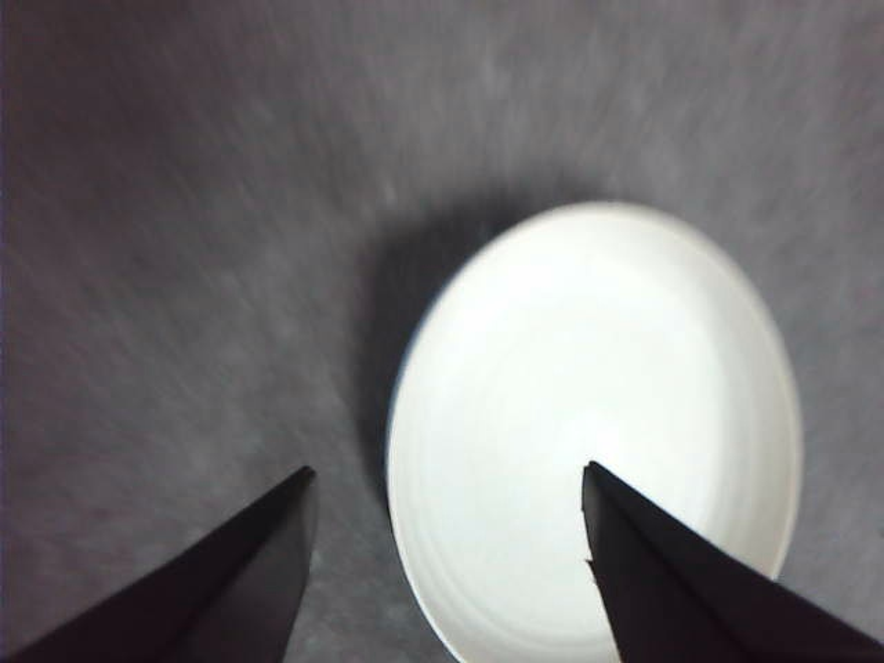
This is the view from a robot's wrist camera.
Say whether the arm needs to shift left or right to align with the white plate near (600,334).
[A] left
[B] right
B
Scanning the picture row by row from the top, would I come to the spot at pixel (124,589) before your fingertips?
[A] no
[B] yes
A
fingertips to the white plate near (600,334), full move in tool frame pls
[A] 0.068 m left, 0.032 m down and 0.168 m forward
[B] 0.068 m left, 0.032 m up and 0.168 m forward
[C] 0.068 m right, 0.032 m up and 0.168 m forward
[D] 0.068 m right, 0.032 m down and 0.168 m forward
D
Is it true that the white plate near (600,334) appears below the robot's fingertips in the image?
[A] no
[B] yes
A
